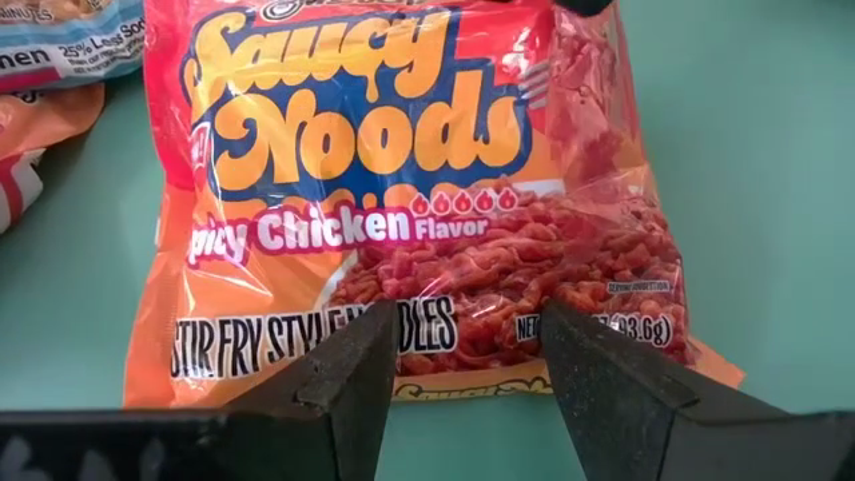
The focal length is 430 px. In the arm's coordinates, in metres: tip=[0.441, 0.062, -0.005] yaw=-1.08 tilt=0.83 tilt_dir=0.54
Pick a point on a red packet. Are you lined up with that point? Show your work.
Red packet: at (400, 201)
Spot straight below the gripper: (471, 320)
Error right in the image ~ -0.016 m
Error up in the image ~ 0.022 m
Image right, in the arm's axes = (cos(yaw), sin(yaw)) = (cos(-1.08), sin(-1.08)) = (0.471, -0.882)
Image up, in the arm's axes = (-sin(yaw), cos(yaw)) = (0.882, 0.471)
Move = error right * image right + error up * image up = -0.016 * (0.471, -0.882) + 0.022 * (0.882, 0.471) = (0.012, 0.024) m
Target = tip + move = (0.441, 0.062) + (0.012, 0.024) = (0.453, 0.086) m
Distance to move = sqrt(0.012**2 + 0.024**2) = 0.027 m
Lined up (within 0.02 m)? 0.027 >= 0.02, so no
